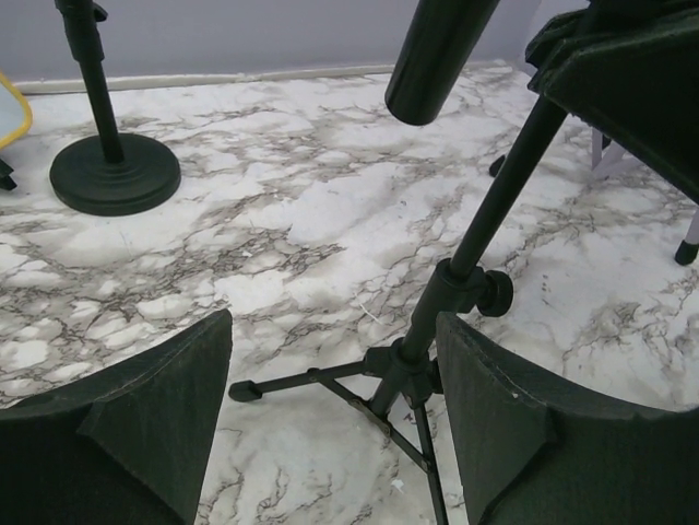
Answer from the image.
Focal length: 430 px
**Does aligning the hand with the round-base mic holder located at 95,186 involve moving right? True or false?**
False

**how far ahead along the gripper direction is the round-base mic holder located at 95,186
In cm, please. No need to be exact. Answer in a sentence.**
Measured along the approach axis, the fingertips are short of the round-base mic holder located at 95,186 by 22 cm.

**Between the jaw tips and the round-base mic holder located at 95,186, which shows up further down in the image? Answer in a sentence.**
In the image, the jaw tips appear further down.

